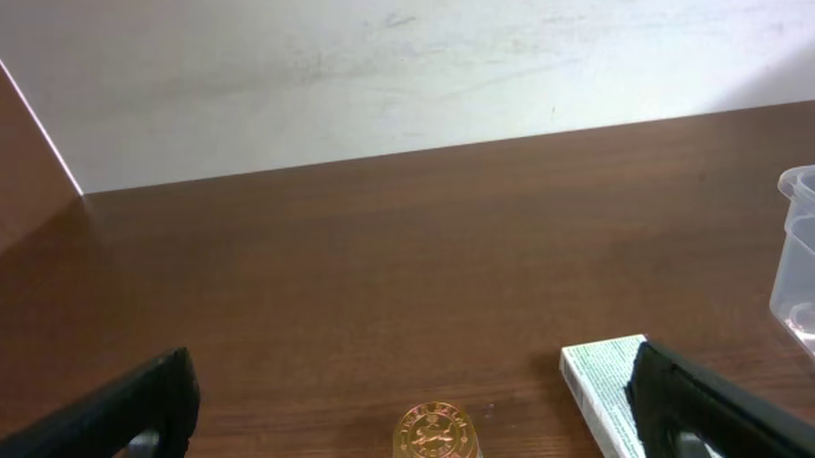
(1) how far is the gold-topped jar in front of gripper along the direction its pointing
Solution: 70 millimeters
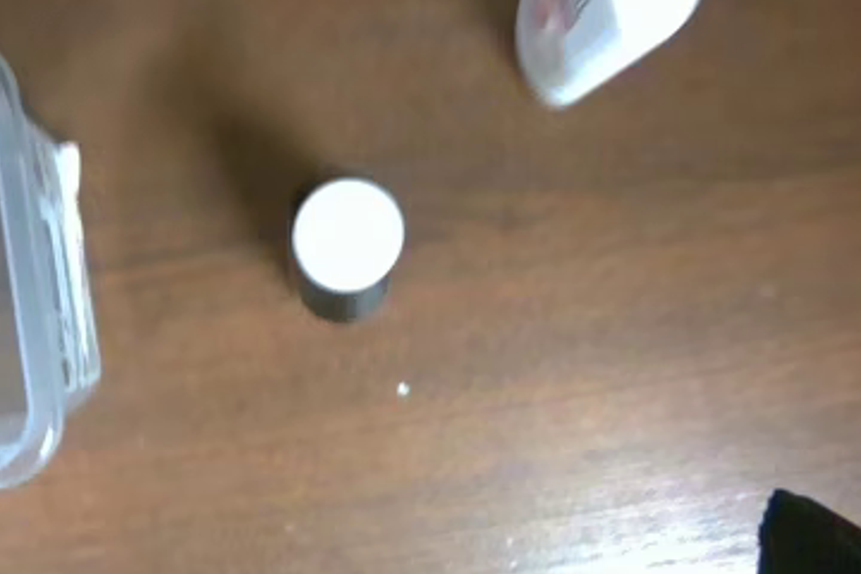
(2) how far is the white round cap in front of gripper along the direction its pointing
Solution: 124 millimeters
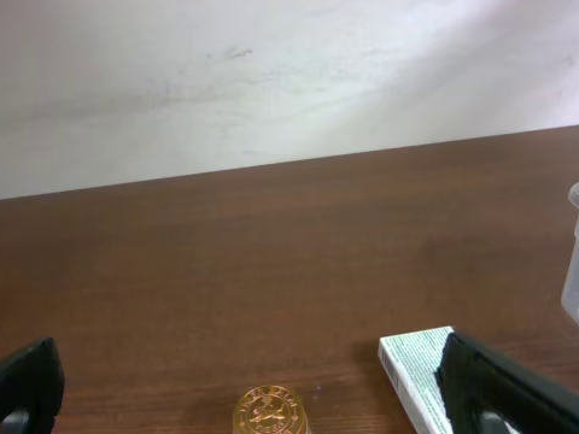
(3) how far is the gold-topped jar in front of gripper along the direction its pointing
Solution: 68 millimeters
